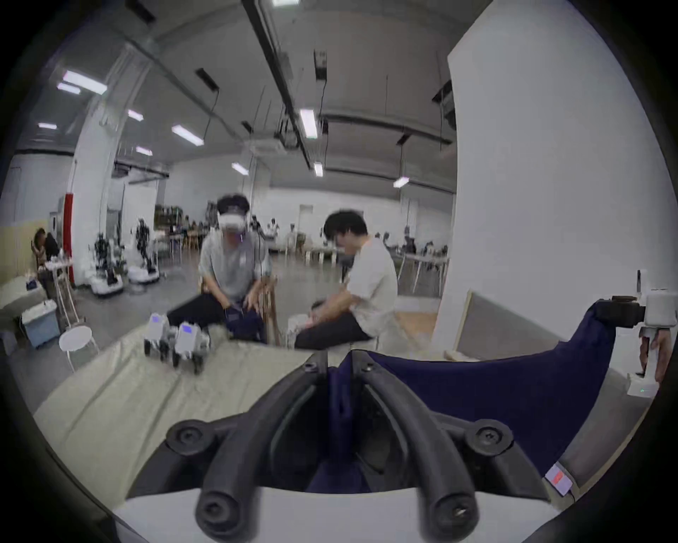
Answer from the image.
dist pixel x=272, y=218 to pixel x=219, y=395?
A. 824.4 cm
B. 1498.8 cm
A. 824.4 cm

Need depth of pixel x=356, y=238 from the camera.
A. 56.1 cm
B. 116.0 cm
B. 116.0 cm

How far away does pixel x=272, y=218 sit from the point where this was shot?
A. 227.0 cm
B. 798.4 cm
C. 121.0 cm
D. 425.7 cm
B. 798.4 cm

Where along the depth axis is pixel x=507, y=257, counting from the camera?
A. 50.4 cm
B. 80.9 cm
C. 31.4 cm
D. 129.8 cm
B. 80.9 cm

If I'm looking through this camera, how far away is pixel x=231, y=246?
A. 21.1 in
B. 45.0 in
B. 45.0 in

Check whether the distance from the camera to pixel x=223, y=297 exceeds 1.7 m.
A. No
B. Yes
A. No

